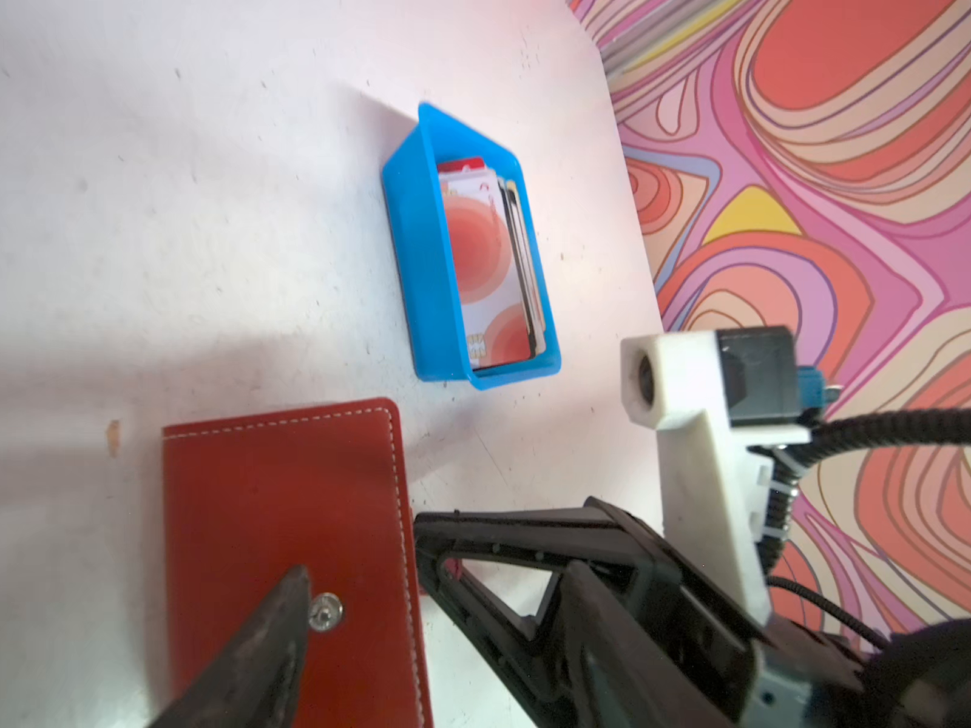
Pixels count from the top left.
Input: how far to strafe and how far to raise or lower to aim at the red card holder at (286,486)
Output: Left by 4.1 cm, up by 0.8 cm
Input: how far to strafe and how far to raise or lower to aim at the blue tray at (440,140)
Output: Right by 0.4 cm, up by 8.7 cm
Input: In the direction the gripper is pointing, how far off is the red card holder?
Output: Around 2.4 cm
